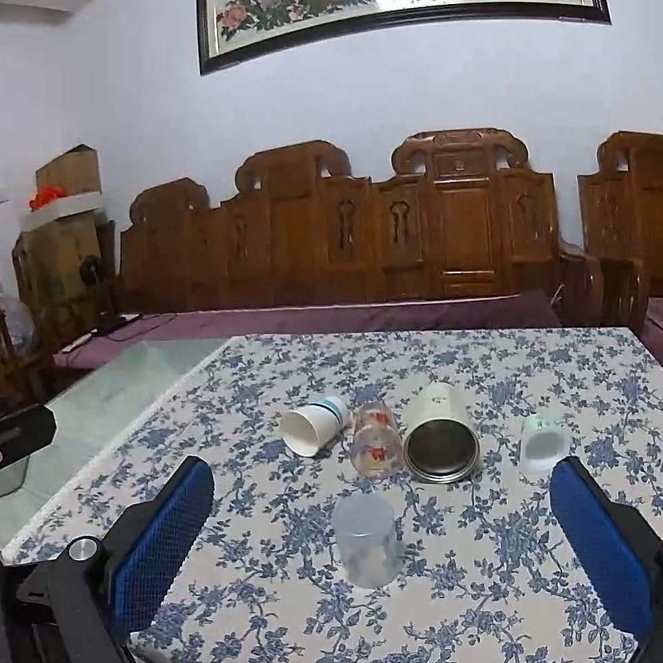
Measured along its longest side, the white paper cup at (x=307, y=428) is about 10.3 centimeters.
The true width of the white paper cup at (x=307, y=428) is 6.3 centimeters.
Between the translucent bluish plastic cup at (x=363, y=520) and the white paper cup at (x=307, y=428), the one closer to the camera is the translucent bluish plastic cup.
